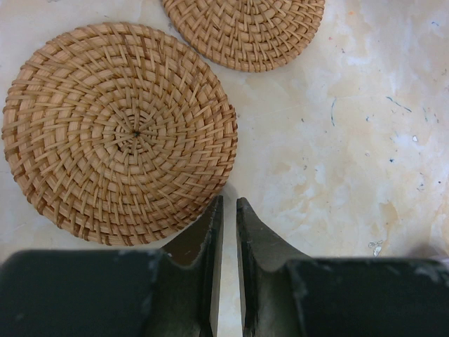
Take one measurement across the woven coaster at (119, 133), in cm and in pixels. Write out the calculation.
True span ≈ 10.7 cm
Edges: (48, 218), (188, 45)
Span in the image = sqrt((188 - 48)^2 + (218 - 45)^2) = 223 px
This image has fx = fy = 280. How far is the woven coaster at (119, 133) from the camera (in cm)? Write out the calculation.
Depth = focal length * true span / span in the image = 280 * 10.7 / 223 = 13.4 cm
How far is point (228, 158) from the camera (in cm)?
15.0
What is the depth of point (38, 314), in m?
0.030
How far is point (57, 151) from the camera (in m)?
0.125
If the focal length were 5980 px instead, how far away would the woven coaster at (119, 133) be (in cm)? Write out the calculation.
Depth = focal length * true span / span in the image = 5980 * 10.7 / 223 = 286.9 cm
